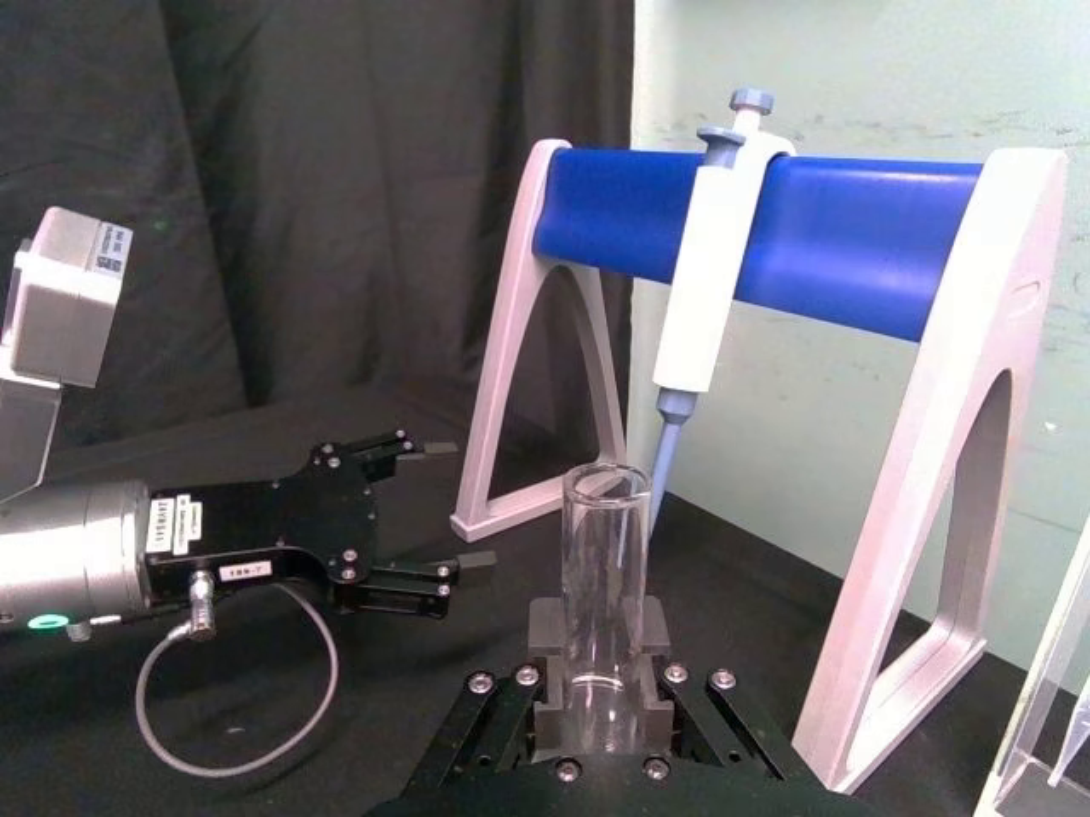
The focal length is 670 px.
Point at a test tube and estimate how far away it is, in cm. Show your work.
Location: (607, 497)
Edges: (564, 608), (642, 608)
Size in pixels = 642 - 564 = 78 px
True size ~ 1.6 cm
Depth = focal length * true size / size in pixels = 670 * 1.6 / 78 = 13.7 cm
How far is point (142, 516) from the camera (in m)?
0.284
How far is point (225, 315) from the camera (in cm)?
65.8
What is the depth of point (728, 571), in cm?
47.6
